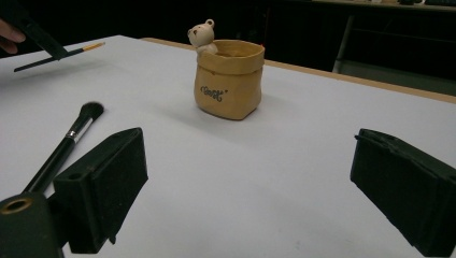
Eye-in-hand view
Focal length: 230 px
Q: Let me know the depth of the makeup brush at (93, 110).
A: about 27.7 cm
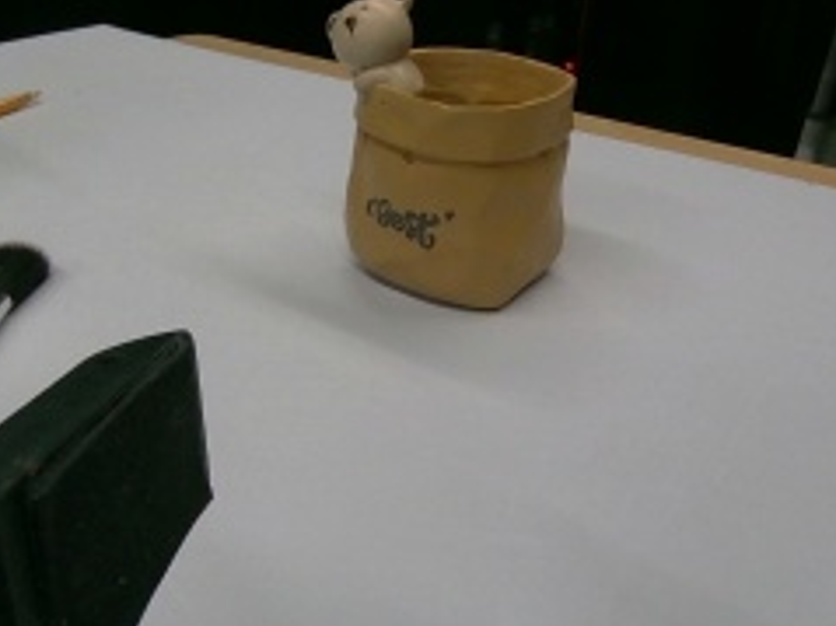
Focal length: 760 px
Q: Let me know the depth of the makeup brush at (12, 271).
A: about 27.6 cm
